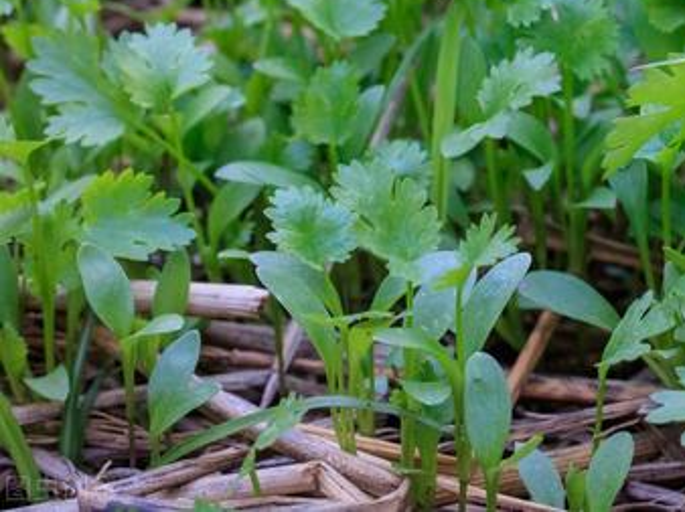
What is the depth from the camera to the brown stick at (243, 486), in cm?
68.3
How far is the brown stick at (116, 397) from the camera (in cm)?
71.5
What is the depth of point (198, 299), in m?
0.712
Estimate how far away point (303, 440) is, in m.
0.688
